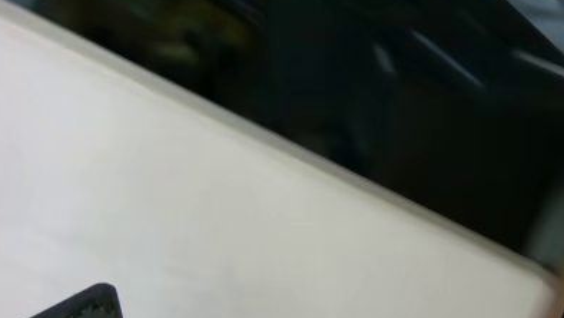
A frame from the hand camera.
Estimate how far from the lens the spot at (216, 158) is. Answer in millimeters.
Maybe 683 millimeters.
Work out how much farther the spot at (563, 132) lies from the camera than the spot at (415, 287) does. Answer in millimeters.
That's about 268 millimeters.
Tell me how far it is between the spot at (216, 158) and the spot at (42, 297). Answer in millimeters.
Somewhere around 283 millimeters.
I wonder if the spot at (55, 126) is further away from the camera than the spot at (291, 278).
No
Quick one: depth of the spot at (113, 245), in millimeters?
658 millimeters or so.
